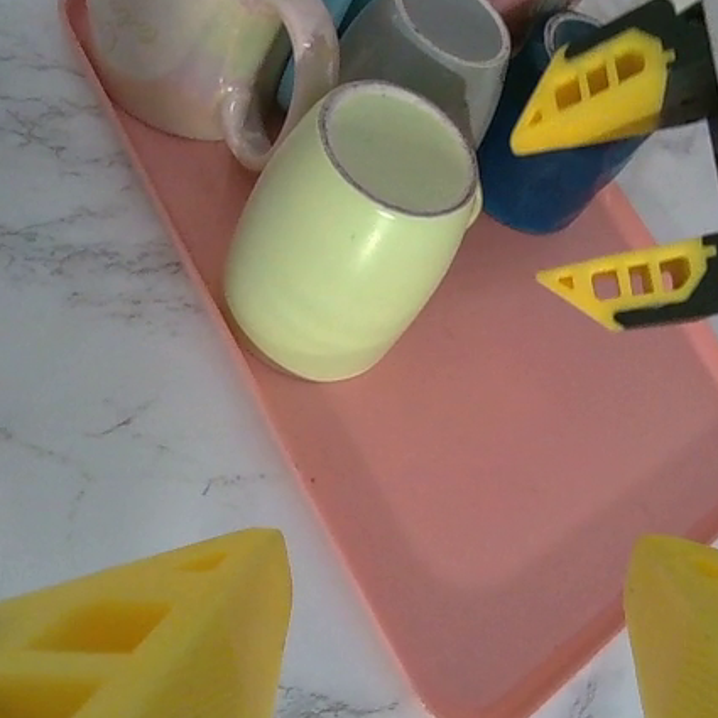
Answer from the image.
> To bring the pink tray located at 484,477 to the green mug located at 364,203, should the robot move it toward the left or the right side of the image?
Left
> Which 3D move takes the navy mug located at 533,193 to the green mug located at 364,203, stated as camera left/right, up/down and forward/back distances? Answer in inches.
Left by 3 inches, down by 2 inches and back by 6 inches
> which direction in depth does the green mug located at 364,203 travel to get to the pink tray located at 484,477: farther from the camera or closer to it?
Farther
> In the photo, compared with the green mug located at 364,203, is the pink tray located at 484,477 down or up?
Down
